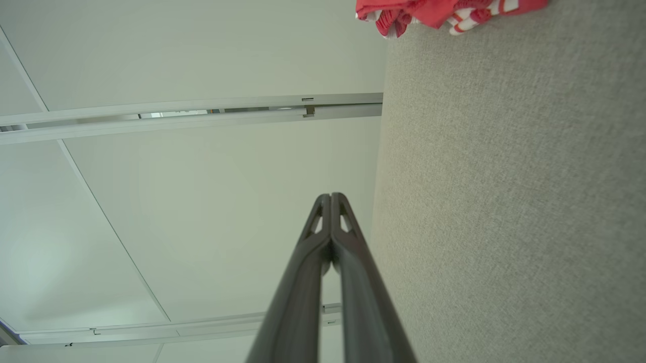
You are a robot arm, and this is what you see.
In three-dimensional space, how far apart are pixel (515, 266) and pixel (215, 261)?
1055 millimeters
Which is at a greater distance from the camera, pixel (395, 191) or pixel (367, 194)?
pixel (367, 194)
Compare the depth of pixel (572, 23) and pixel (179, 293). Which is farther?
pixel (179, 293)
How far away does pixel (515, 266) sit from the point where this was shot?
159 millimeters
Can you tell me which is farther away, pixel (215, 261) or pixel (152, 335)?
pixel (152, 335)
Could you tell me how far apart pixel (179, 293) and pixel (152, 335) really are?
362 millimeters
